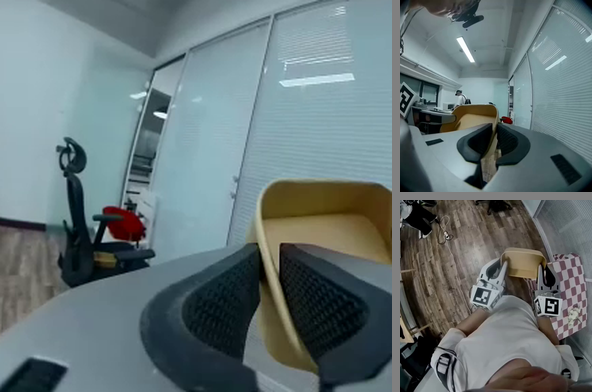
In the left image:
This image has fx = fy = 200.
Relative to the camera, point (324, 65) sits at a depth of 75 cm.
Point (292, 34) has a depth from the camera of 89 cm.
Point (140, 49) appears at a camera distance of 249 cm.
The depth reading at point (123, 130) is 272 cm.
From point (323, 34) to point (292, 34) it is 22 cm.
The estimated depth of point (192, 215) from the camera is 154 cm.
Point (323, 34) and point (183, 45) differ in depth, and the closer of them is point (323, 34).
